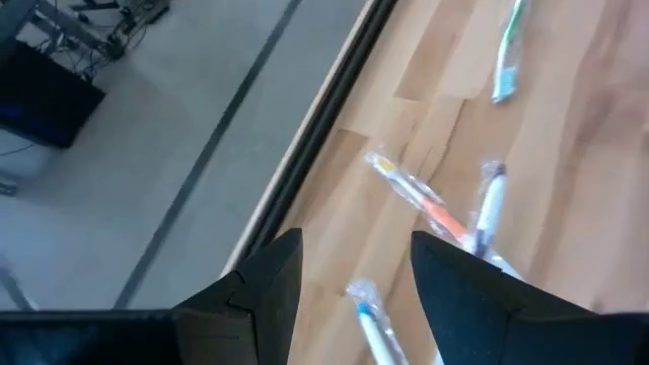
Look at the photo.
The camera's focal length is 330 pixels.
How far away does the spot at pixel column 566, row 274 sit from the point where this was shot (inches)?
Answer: 9.9 inches.
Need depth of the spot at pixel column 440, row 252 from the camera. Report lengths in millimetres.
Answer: 86 millimetres.
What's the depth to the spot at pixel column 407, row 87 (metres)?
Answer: 0.365 metres.
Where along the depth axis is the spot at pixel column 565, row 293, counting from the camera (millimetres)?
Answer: 248 millimetres.
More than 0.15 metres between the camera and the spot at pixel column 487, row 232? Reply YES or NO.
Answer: YES.
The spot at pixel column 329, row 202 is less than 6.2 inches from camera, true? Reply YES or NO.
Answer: NO.
